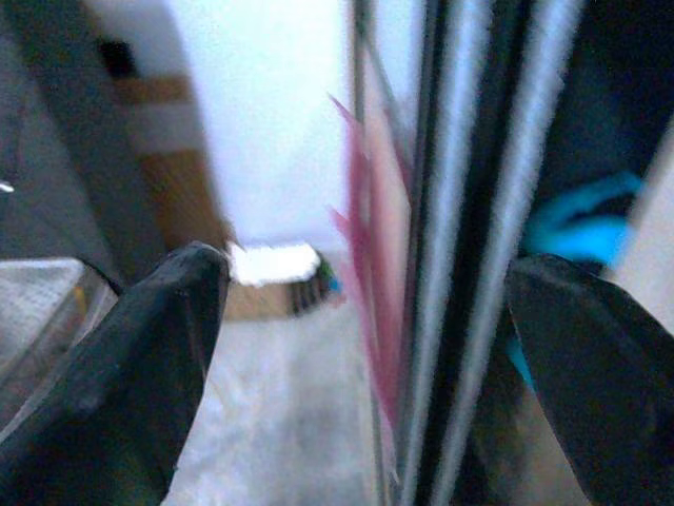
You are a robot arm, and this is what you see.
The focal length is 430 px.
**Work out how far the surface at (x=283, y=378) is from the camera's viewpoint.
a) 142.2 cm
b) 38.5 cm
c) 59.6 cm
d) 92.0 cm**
d

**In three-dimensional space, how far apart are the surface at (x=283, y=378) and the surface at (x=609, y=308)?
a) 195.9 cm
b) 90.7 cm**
b

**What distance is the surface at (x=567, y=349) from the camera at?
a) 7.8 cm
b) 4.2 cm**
a

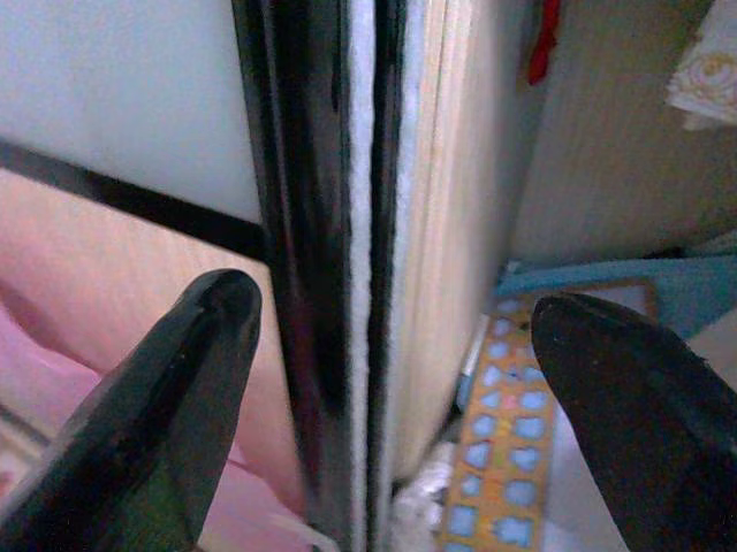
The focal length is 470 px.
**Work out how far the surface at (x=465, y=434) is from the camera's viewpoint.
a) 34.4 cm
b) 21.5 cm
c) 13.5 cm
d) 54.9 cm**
d

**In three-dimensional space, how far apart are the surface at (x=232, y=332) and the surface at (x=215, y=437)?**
1.7 cm

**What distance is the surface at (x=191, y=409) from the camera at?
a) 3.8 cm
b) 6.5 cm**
b

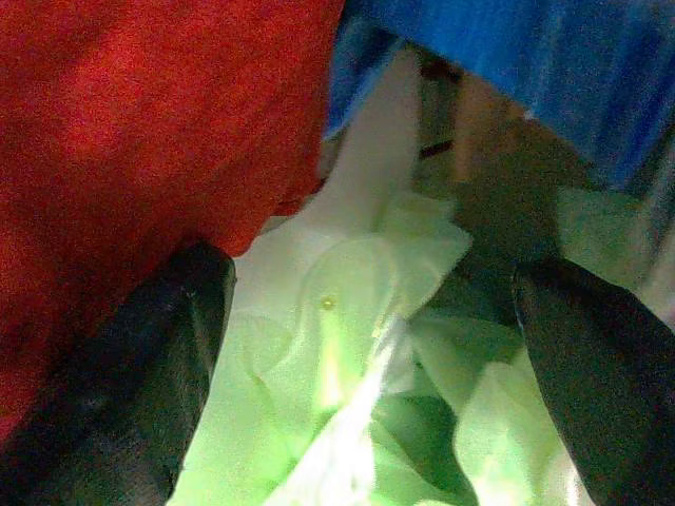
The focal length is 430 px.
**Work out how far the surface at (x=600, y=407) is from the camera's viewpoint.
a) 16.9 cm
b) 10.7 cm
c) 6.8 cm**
c

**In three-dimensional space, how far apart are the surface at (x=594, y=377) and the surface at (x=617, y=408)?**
0.7 cm

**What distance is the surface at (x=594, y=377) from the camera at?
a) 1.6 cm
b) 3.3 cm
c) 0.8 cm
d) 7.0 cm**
d

